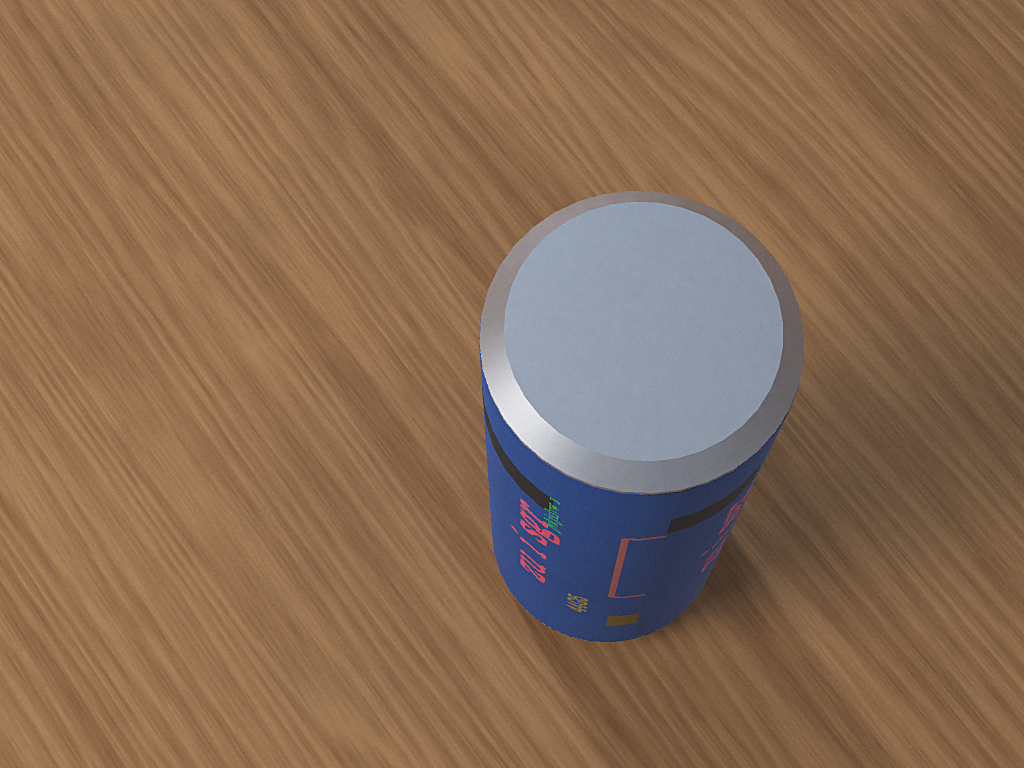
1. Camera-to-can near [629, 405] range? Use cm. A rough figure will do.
Approximately 25 centimeters.
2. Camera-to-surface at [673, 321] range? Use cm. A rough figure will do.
Approximately 26 centimeters.
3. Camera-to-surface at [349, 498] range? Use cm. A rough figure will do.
Approximately 39 centimeters.
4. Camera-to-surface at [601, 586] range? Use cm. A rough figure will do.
Approximately 32 centimeters.
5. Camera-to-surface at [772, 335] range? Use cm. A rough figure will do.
Approximately 26 centimeters.
